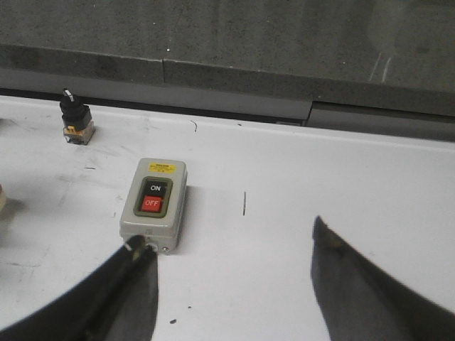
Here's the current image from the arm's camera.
Query: What forward advance puts the fingertips level with the grey switch box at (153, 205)? Tell me briefly.
Result: Something like 22.4 centimetres.
Query: Is the target, the grey switch box, left or right of where the fingers are? Tell me briefly.
Result: left
